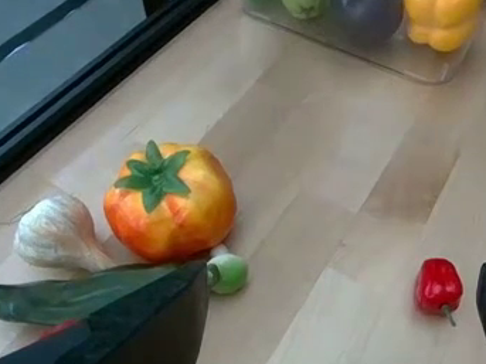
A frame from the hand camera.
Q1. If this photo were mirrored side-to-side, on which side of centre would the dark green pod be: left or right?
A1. right

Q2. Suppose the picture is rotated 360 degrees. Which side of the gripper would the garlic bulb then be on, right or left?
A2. left

